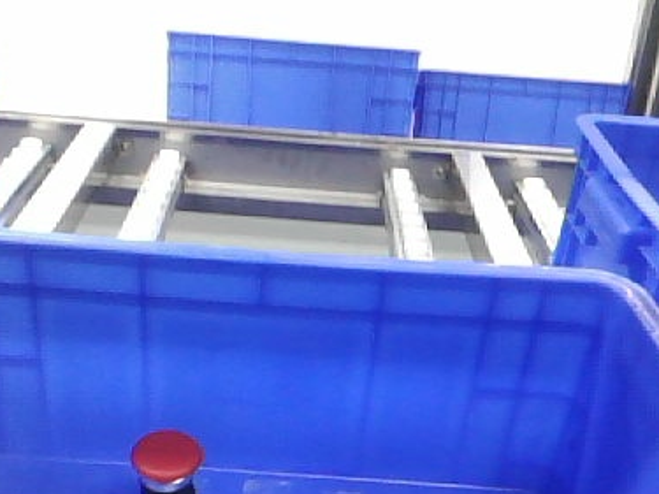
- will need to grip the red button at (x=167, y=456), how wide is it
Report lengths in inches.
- 1.5 inches
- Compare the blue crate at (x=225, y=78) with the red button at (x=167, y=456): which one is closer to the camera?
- The red button
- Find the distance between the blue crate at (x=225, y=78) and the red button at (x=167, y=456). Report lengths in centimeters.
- 112.6 centimeters
